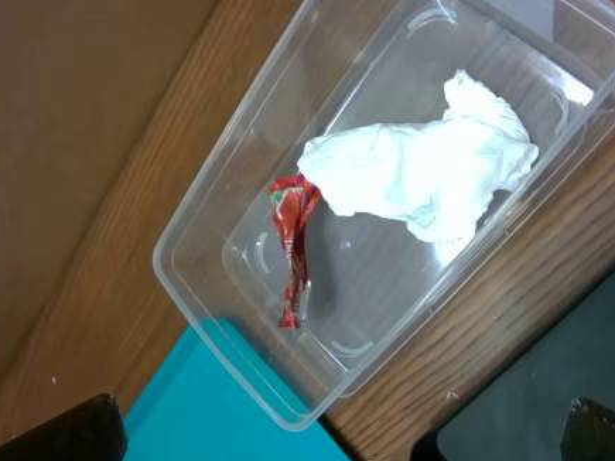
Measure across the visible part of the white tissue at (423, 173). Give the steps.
True size: about 15.9 cm
Edge pixels: (336, 214), (523, 127)
Apparent size = sqrt((523 - 336)^2 + (214 - 127)^2) = 206 px
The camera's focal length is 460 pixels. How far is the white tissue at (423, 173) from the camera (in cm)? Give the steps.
Depth = focal length * true size / apparent size = 460 * 15.9 / 206 = 35.5 cm
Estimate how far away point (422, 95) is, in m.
0.374
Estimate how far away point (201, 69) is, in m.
0.479
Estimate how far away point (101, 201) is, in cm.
54.8
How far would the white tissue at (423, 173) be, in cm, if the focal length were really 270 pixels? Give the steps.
Depth = focal length * true size / apparent size = 270 * 15.9 / 206 = 20.8 cm
